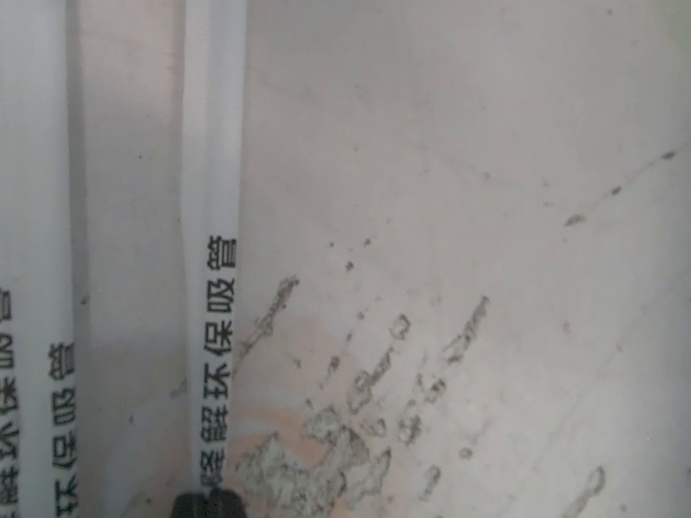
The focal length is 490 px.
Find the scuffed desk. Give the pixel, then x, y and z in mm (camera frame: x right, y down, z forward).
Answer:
(468, 93), at (26, -35, 121)

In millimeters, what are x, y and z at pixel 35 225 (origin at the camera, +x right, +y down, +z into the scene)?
(-57, -5, 80)

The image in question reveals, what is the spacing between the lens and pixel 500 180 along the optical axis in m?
0.125

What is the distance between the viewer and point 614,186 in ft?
0.450

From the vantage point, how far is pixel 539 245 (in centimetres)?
12.9

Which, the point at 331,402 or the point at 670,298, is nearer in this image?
the point at 331,402

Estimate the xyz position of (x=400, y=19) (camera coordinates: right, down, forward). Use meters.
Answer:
(0.011, -0.050, 0.114)

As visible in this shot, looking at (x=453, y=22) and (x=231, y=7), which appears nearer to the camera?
(x=231, y=7)

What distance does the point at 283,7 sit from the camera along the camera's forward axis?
102 mm

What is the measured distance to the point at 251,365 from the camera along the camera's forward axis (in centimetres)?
10.1

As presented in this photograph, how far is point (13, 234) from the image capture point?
0.259 feet

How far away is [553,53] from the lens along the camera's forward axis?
0.426 ft

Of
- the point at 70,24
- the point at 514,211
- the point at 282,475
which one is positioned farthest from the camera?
the point at 514,211

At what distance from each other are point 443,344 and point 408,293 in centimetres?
1.3

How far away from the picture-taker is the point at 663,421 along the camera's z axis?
0.470ft

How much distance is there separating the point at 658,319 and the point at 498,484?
5.4cm

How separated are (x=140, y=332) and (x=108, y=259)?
0.015 metres
